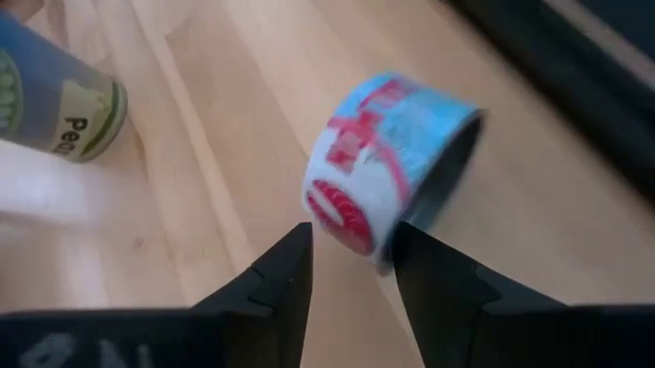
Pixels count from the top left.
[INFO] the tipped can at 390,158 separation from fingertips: 31 mm
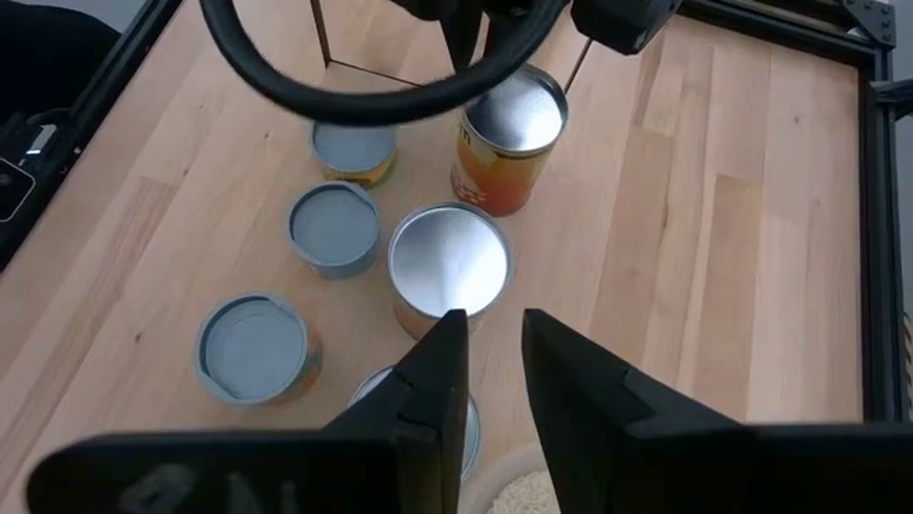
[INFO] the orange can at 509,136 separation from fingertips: 198 mm
